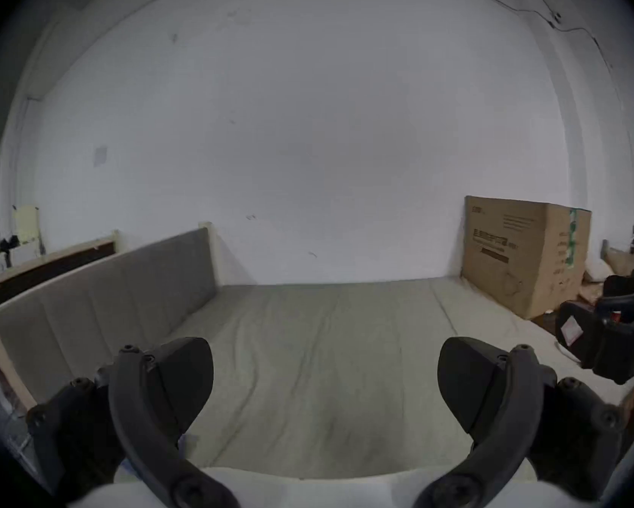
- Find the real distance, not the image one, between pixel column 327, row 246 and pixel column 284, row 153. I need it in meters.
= 0.54
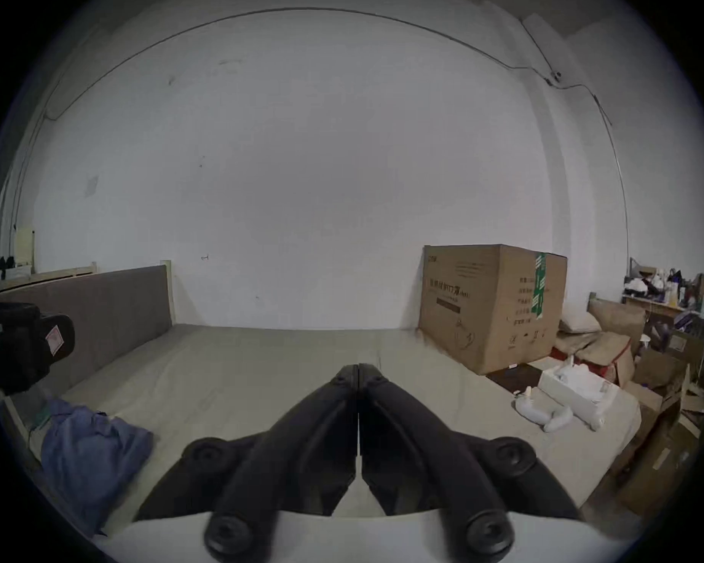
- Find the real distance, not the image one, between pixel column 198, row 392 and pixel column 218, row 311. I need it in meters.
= 0.67
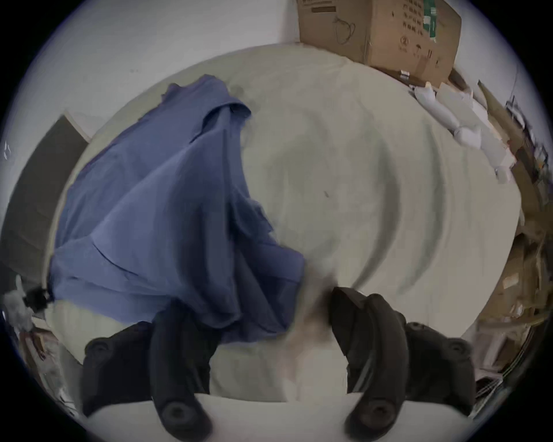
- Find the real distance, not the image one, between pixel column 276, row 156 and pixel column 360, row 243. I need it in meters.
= 0.10
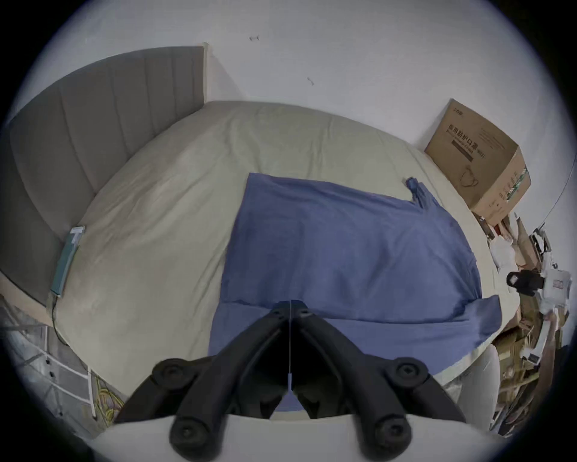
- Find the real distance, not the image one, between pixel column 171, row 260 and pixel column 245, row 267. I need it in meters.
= 0.11
